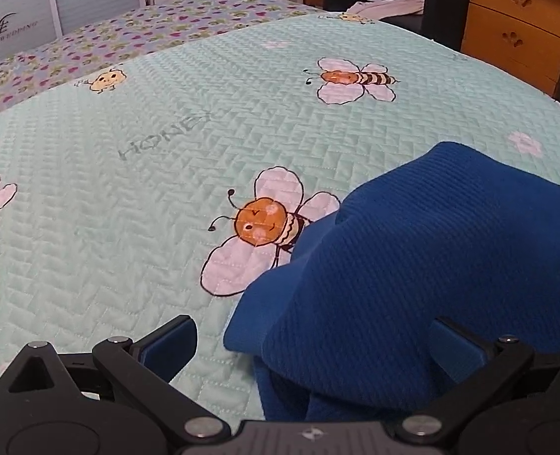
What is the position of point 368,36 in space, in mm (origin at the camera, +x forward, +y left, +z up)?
(650, -169, 380)

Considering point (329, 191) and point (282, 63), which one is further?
point (282, 63)

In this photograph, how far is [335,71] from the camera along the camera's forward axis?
513mm

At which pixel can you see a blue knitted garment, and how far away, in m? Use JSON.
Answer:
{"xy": [418, 270], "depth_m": 0.142}

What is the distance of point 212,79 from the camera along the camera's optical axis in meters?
0.510

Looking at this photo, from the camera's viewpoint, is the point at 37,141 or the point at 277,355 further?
the point at 37,141

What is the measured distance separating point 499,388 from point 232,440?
0.059 metres

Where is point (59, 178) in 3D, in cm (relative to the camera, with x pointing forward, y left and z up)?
(35.2, 24.2, 5.3)

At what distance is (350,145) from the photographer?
14.06 inches

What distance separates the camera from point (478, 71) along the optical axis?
21.05 inches

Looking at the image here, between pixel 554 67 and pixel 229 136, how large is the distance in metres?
1.061

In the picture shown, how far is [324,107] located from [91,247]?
11.75 inches

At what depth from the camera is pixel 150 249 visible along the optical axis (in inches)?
10.53

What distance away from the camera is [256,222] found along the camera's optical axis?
0.925ft

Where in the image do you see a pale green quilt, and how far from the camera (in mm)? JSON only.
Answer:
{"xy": [144, 150], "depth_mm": 373}

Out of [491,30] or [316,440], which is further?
[491,30]

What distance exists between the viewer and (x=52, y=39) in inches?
64.96

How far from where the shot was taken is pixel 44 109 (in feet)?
1.684

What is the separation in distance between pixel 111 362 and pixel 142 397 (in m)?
0.019
